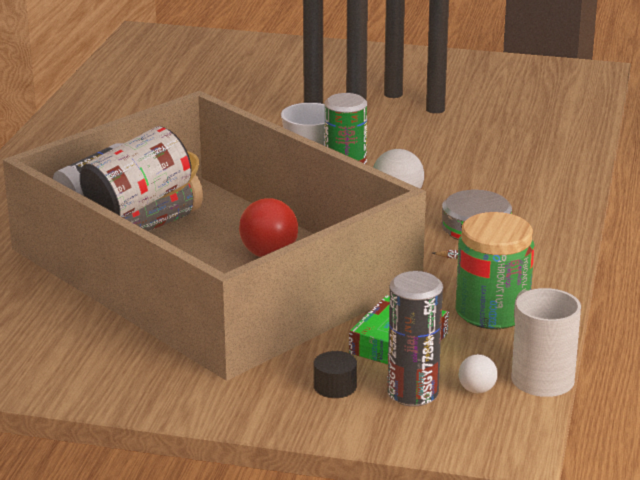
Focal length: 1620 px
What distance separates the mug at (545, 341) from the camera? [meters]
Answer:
1.64
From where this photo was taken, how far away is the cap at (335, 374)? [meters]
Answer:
1.66
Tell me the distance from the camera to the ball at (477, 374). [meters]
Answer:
1.65
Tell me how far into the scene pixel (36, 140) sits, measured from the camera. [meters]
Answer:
2.23
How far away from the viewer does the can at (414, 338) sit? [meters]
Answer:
1.61
